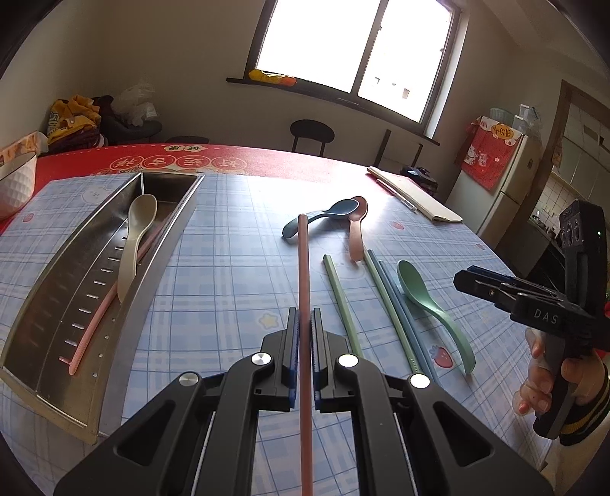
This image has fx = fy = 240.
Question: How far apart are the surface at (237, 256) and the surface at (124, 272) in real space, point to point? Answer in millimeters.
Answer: 110 millimeters

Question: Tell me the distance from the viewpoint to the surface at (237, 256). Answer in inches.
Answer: 8.8 inches

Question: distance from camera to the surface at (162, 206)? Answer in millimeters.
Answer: 255 millimeters

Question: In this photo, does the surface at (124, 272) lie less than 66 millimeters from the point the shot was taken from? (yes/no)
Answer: No

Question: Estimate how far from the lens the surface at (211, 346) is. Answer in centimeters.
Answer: 14.5 centimeters

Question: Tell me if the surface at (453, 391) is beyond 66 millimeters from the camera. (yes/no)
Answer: Yes

